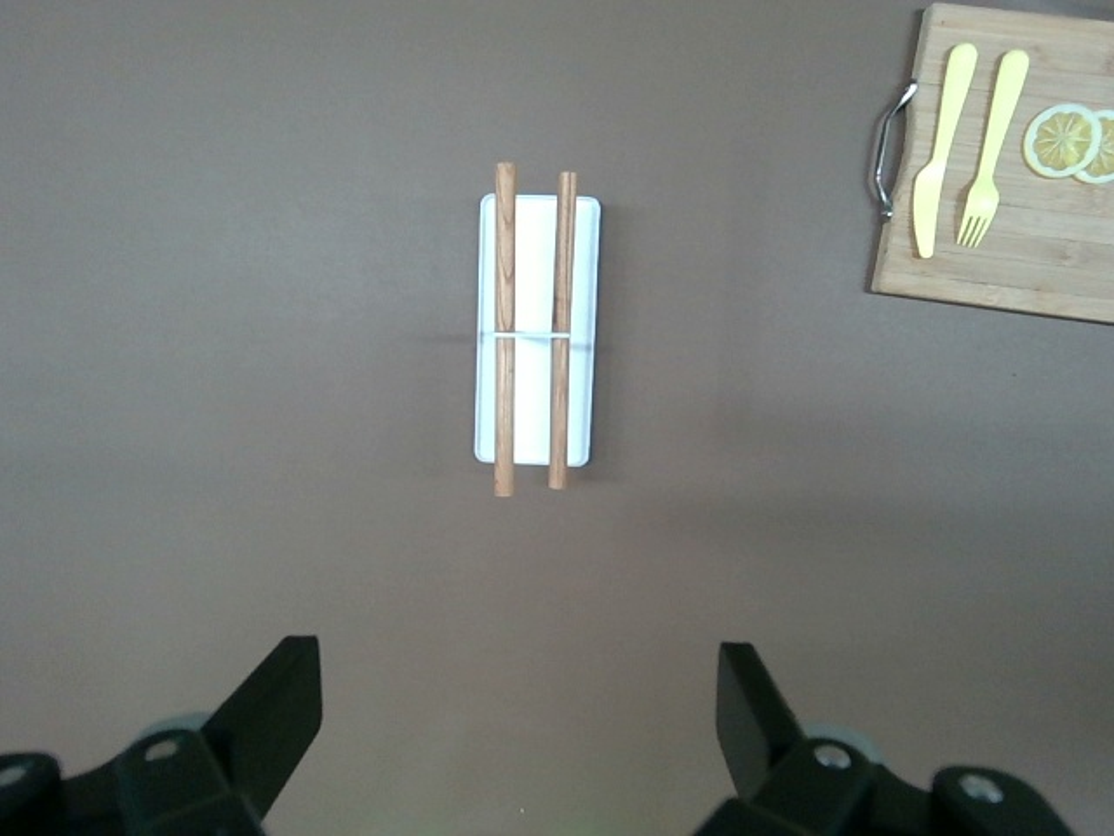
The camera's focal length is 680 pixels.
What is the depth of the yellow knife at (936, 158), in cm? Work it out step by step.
Physical span ≈ 16.5 cm
Edges: (917, 245), (962, 44)
Span in pixels = sqrt((962 - 917)^2 + (245 - 44)^2) = 206 px
Depth = focal length * physical span / span in pixels = 680 * 16.5 / 206 = 54.5 cm
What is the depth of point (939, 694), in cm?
65.7
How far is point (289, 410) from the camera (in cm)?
63.1
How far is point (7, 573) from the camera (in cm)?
66.0
